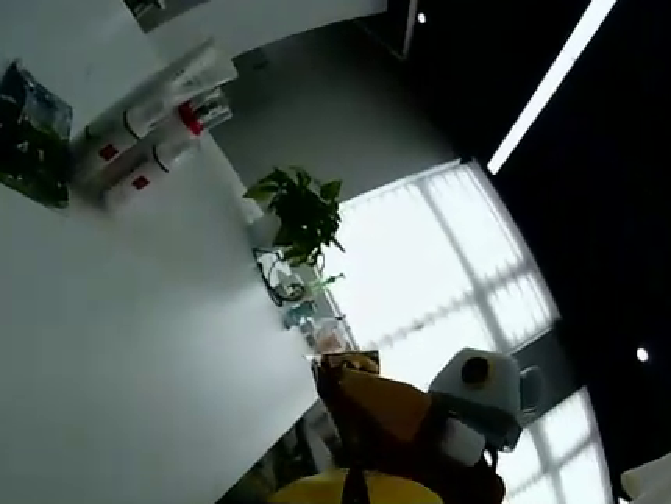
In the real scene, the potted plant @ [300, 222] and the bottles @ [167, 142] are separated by 86 centimetres, point to point.
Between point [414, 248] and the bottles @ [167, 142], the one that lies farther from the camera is point [414, 248].
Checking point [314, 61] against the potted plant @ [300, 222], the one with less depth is the potted plant @ [300, 222].
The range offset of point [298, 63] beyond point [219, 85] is 279 centimetres.
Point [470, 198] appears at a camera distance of 274 centimetres.
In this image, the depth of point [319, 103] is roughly 293 centimetres.
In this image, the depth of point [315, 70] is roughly 306 centimetres.
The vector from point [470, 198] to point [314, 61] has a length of 213 centimetres.
